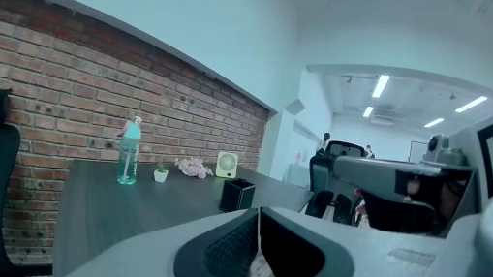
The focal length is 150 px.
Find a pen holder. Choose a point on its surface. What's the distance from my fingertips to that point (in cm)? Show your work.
Where the fingertips would meet: pixel (272, 203), depth ≈ 11.0 cm
Pen holder: pixel (235, 196), depth ≈ 48.2 cm
Forward = object depth − fingertip depth = 48.2 − 11.0 = 37.2 cm
Right of the fingertips ≈ -9.9 cm
Down from the fingertips ≈ 15.4 cm
Distance = √(forward² + right² + down²) = √(37.2² + (-9.9)² + 15.4²) = 41.5 cm
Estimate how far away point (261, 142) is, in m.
1.829
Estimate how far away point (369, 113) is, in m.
4.294
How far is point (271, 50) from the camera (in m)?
1.427
